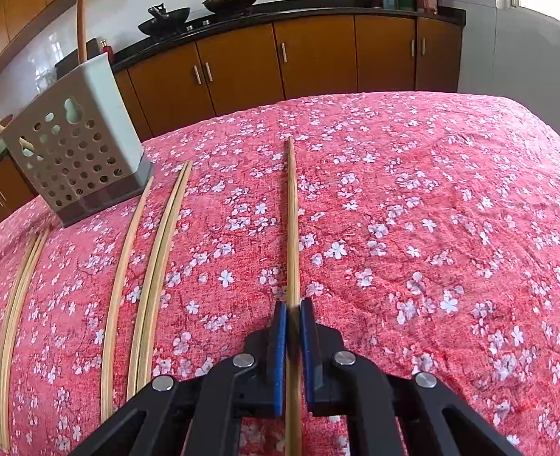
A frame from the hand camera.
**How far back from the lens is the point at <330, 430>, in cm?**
The camera is 8.4 centimetres from the point at <330, 430>.

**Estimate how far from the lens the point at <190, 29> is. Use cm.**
I'd estimate 103.8 centimetres.

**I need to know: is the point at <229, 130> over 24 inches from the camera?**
no

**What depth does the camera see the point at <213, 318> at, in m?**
0.132 metres, roughly.

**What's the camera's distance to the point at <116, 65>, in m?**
About 0.961 metres.

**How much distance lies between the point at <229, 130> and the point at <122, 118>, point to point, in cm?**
Roughly 12.7 centimetres in a straight line.

